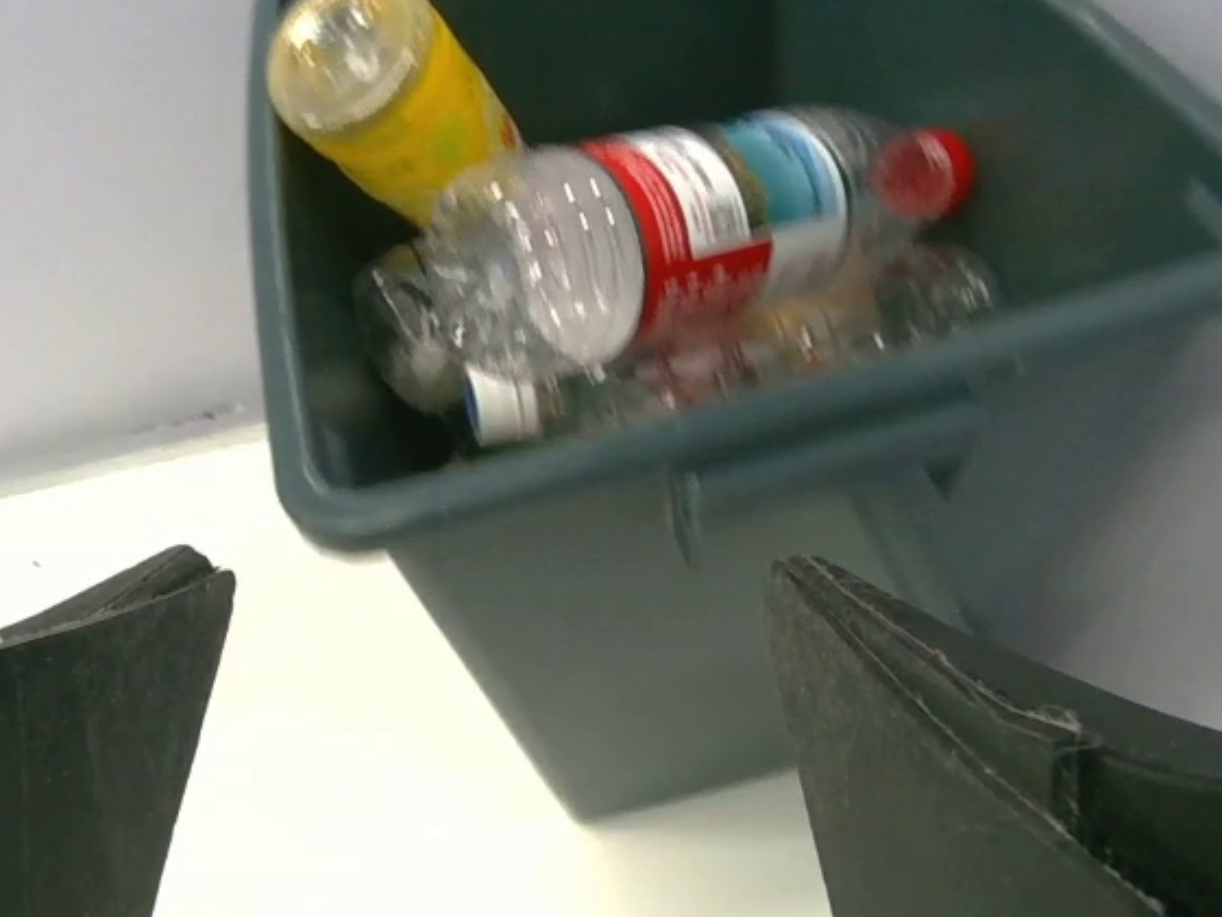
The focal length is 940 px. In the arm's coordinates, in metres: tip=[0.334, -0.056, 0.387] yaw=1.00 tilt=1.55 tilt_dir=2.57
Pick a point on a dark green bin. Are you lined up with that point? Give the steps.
Dark green bin: pixel (695, 495)
Going straight down, the gripper lands: below the picture
Error right in the picture: about 0.039 m
Error up in the picture: about 0.076 m
Picture right, in the arm's axes = (cos(yaw), sin(yaw)) = (cos(1.00), sin(1.00)) = (0.540, 0.841)
Picture up, in the arm's axes = (-sin(yaw), cos(yaw)) = (-0.841, 0.540)
Move = error right * picture right + error up * picture up = 0.039 * (0.540, 0.841) + 0.076 * (-0.841, 0.540) = (-0.043, 0.074) m
Goal = tip + move = (0.334, -0.056) + (-0.043, 0.074) = (0.291, 0.018) m
Length of the move = sqrt((-0.043)^2 + 0.074^2) = 0.086 m
Lined up (within 0.02 m)? 0.086 >= 0.02, so no
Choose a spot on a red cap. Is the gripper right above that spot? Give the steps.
Red cap: pixel (926, 164)
Going straight down, the gripper lands: below the picture
Error right in the picture: about 0.149 m
Error up in the picture: about 0.240 m
Picture right, in the arm's axes = (cos(yaw), sin(yaw)) = (cos(1.00), sin(1.00)) = (0.540, 0.841)
Picture up, in the arm's axes = (-sin(yaw), cos(yaw)) = (-0.841, 0.540)
Move = error right * picture right + error up * picture up = 0.149 * (0.540, 0.841) + 0.240 * (-0.841, 0.540) = (-0.121, 0.255) m
Goal = tip + move = (0.334, -0.056) + (-0.121, 0.255) = (0.213, 0.199) m
Length of the move = sqrt((-0.121)^2 + 0.255^2) = 0.282 m
Lined up (within 0.02 m)? 0.282 >= 0.02, so no
